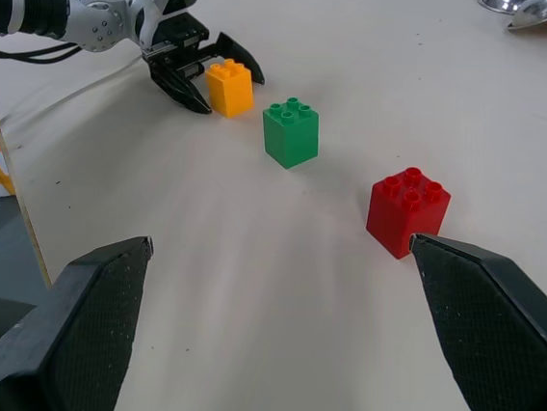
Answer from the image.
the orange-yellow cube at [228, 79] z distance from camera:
342 mm.
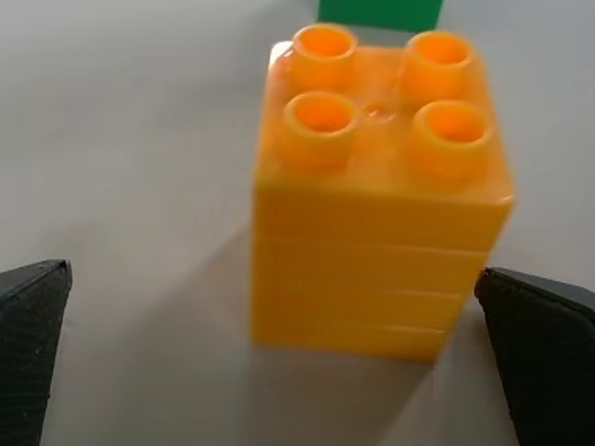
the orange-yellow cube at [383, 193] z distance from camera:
77 mm.
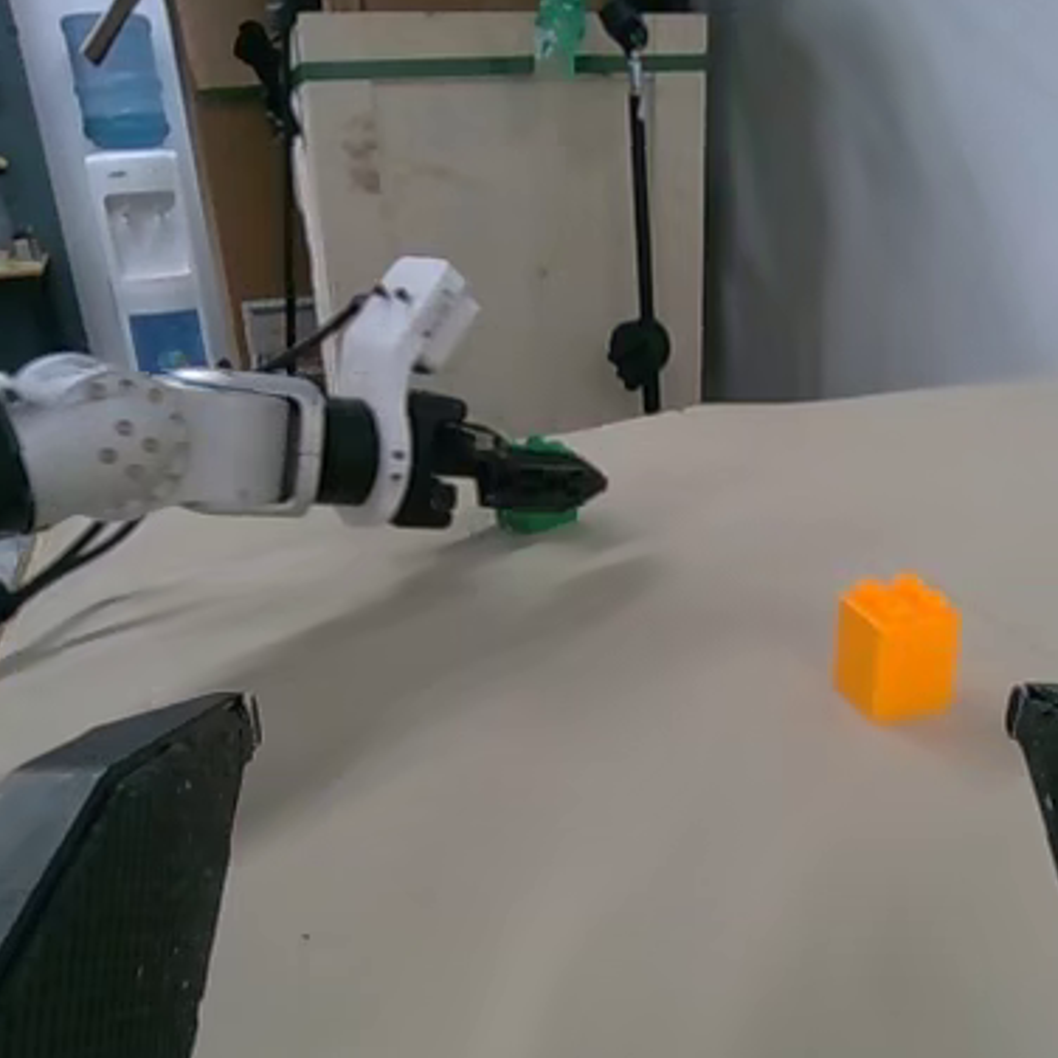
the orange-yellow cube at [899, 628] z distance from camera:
368 mm.
